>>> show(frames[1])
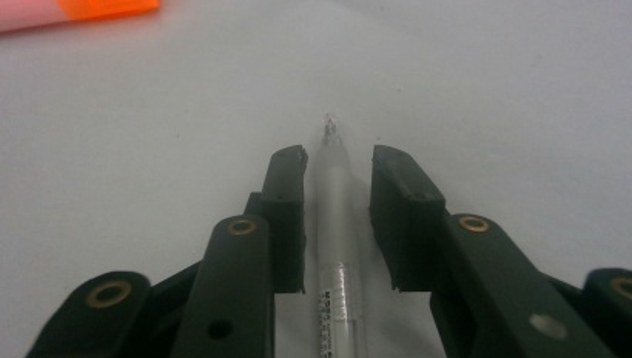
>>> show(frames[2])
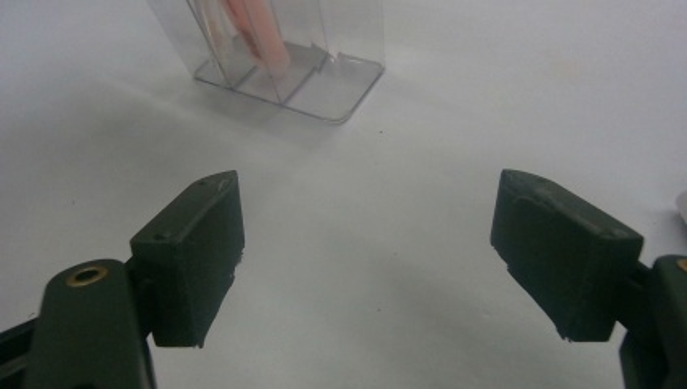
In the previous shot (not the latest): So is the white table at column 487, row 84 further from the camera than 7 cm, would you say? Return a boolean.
true

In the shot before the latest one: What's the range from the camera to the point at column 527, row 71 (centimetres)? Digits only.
13.8

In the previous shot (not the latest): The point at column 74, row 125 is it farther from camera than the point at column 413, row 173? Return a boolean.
true

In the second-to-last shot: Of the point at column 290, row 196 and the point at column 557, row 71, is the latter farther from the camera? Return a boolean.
true

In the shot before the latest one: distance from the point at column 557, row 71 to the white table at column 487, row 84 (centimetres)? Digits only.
3.1

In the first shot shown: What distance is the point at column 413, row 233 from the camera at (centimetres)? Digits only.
7.4

